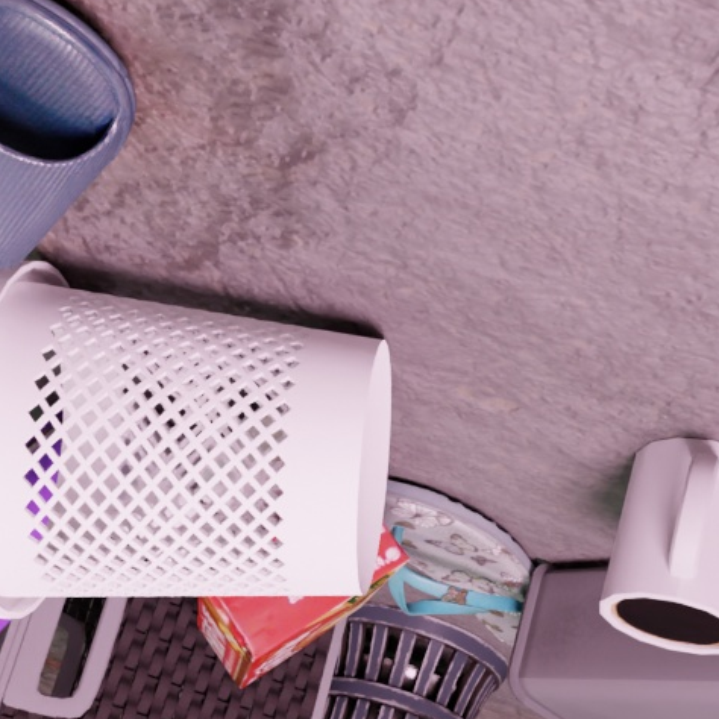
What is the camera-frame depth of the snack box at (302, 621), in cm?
91.8
